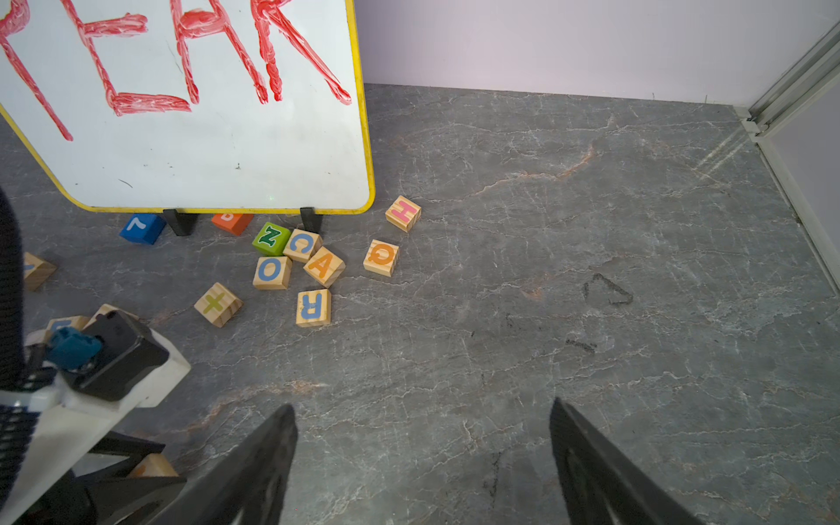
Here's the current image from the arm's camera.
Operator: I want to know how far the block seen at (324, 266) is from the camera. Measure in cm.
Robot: about 30.8 cm
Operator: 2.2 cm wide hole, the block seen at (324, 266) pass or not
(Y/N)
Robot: N
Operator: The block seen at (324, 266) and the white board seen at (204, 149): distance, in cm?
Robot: about 15.9 cm
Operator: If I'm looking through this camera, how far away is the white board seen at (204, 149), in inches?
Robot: about 11.5 in
